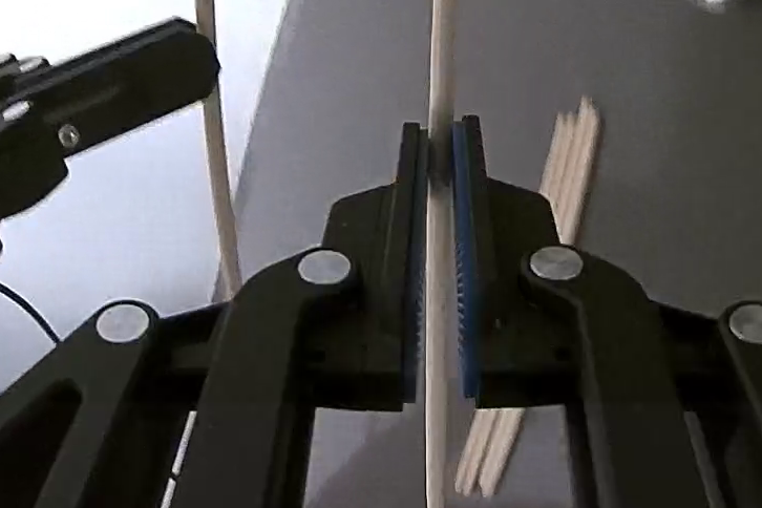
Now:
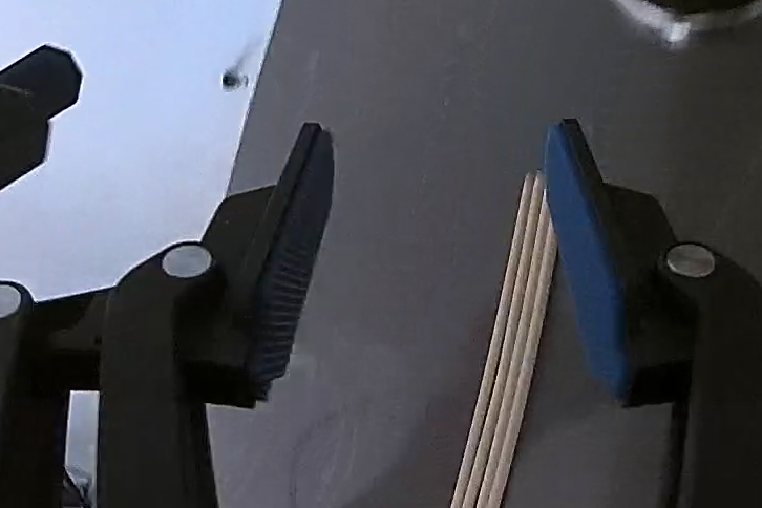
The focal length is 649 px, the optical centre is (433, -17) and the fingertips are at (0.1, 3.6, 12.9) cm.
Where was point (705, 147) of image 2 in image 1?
[731, 112]
